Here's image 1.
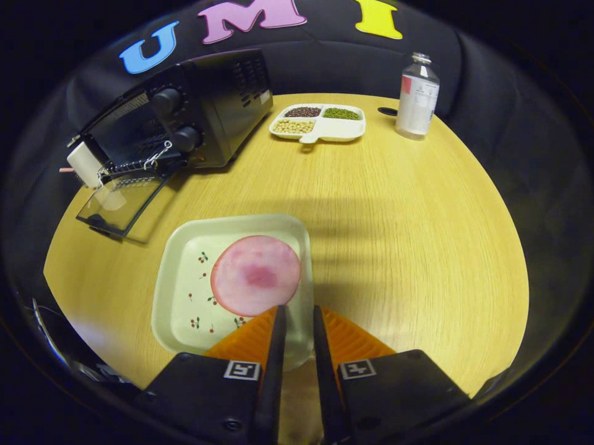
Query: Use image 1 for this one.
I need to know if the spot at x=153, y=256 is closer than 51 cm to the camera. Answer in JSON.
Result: {"estimate": true}
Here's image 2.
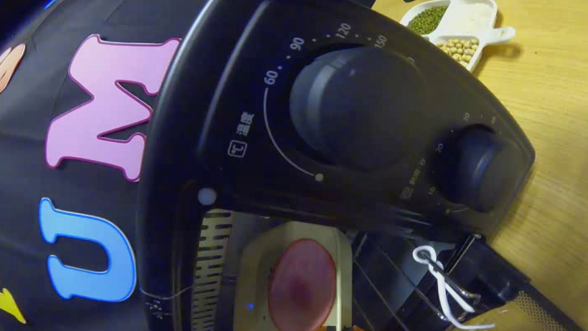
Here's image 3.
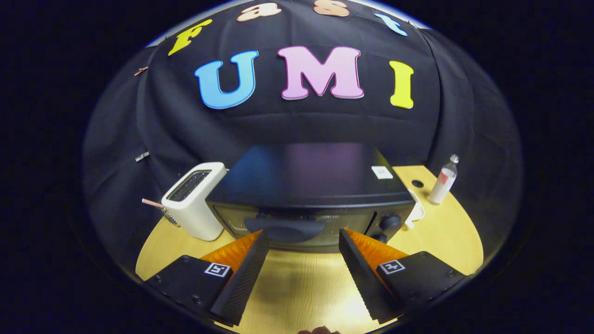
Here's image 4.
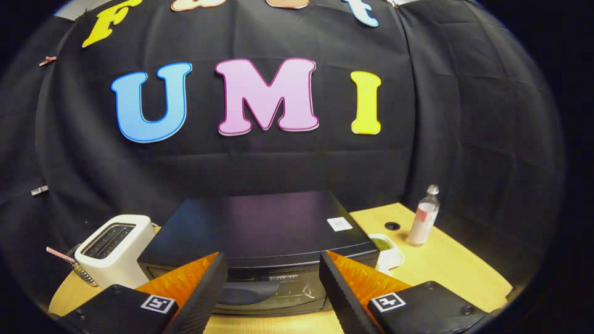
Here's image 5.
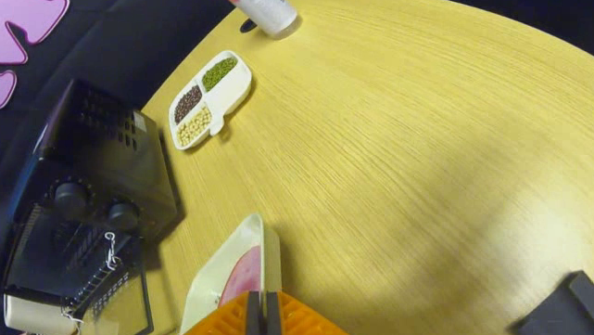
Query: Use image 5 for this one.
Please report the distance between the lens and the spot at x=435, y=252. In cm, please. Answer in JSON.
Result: {"estimate_cm": 19}
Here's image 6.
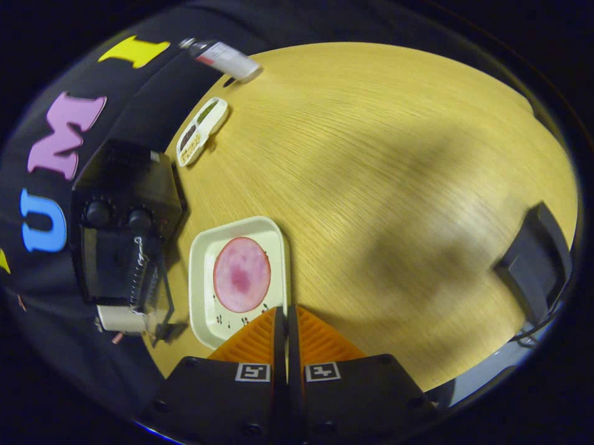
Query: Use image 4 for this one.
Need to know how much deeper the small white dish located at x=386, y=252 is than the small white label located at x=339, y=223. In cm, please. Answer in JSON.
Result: {"estimate_cm": 15}
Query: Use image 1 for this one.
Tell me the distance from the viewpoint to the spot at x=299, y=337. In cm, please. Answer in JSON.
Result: {"estimate_cm": 14}
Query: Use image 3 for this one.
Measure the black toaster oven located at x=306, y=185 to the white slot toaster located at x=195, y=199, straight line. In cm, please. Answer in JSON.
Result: {"estimate_cm": 23}
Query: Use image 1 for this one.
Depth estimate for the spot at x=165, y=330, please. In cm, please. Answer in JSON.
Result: {"estimate_cm": 14}
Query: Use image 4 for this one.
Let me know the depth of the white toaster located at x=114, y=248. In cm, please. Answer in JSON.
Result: {"estimate_cm": 20}
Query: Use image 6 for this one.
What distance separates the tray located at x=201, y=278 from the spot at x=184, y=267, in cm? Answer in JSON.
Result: {"estimate_cm": 9}
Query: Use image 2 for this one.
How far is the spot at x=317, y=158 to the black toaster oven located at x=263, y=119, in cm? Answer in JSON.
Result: {"estimate_cm": 2}
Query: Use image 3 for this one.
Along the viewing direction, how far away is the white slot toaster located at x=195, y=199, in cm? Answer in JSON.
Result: {"estimate_cm": 25}
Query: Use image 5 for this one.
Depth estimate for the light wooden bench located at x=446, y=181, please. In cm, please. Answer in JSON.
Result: {"estimate_cm": 20}
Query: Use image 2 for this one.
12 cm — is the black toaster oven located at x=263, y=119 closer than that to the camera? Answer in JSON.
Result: {"estimate": true}
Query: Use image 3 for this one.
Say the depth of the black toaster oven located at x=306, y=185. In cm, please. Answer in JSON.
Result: {"estimate_cm": 21}
